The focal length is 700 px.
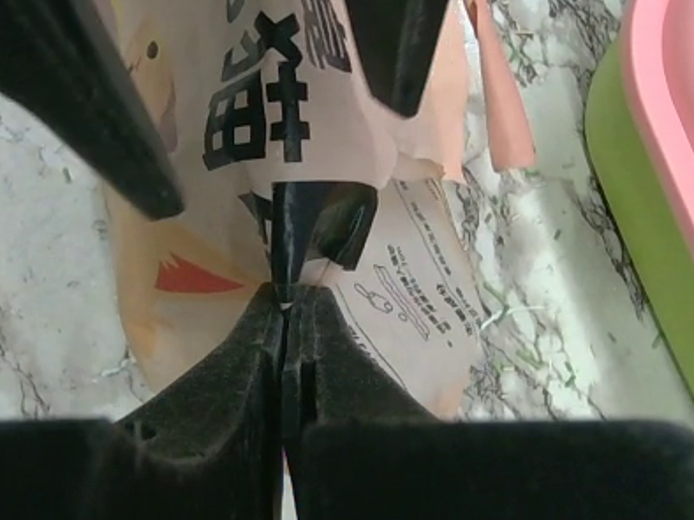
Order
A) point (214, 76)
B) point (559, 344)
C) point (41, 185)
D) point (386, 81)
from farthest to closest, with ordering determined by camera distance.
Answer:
point (559, 344) > point (41, 185) > point (214, 76) > point (386, 81)

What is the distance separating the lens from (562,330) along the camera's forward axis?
0.320 metres

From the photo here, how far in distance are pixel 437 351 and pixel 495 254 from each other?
0.130m

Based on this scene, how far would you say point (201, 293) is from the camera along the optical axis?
16.4 cm

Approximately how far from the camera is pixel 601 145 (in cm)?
30.6

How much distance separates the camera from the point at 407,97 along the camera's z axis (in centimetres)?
11.7

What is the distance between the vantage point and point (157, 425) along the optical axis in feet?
0.255

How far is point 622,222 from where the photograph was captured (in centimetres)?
31.5

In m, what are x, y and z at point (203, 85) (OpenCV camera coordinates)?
(-0.030, -0.037, 0.143)

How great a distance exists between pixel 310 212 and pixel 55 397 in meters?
0.183

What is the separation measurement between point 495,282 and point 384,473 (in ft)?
0.941

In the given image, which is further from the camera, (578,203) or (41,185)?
(578,203)

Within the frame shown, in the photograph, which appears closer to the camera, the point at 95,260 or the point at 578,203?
the point at 95,260

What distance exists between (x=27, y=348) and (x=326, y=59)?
0.196 meters

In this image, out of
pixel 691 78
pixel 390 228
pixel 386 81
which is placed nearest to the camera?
pixel 386 81

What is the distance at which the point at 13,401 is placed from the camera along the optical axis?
0.264 metres

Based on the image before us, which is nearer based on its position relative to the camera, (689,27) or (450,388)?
(450,388)

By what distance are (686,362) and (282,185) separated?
0.833ft

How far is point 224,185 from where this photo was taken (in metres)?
0.139

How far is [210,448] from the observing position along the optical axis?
6.8cm

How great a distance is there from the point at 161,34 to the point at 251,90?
4.9 centimetres

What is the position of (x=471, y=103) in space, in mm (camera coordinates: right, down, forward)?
(58, -74, 322)

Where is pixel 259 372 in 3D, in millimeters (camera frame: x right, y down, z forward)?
(-12, 15, 96)
